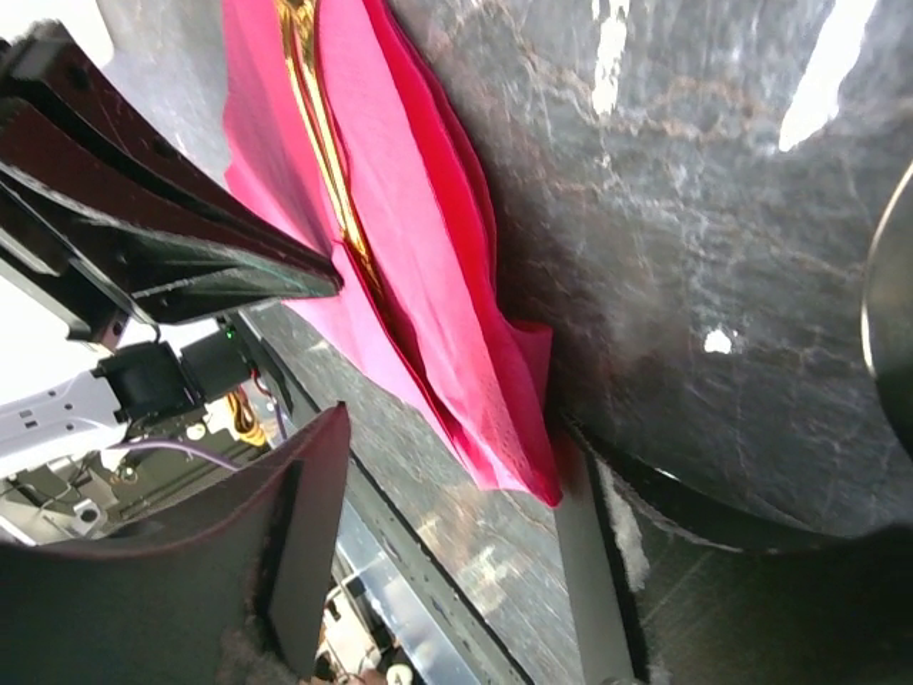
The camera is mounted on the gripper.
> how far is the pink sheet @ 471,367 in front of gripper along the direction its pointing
about 0.5 cm
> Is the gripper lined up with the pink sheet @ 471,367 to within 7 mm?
no
